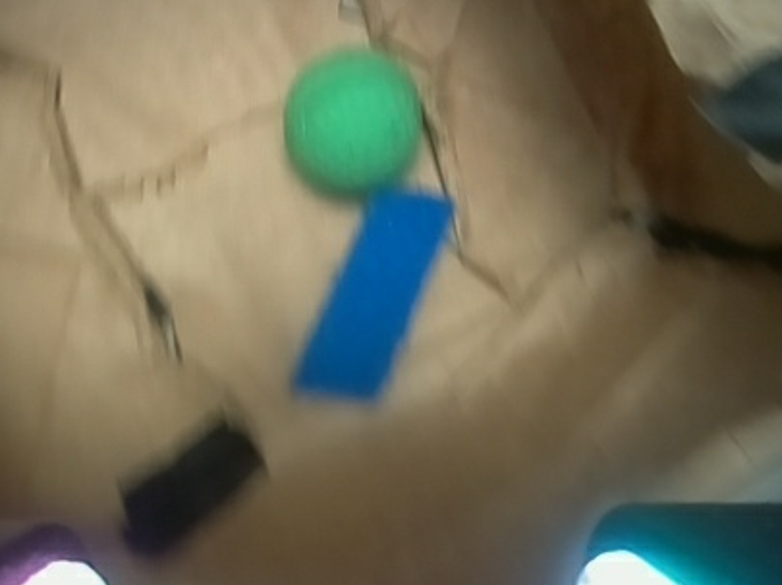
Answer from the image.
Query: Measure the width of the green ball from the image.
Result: 3.8 cm
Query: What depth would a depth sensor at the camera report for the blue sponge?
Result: 19.6 cm
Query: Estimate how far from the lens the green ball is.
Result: 17.1 cm
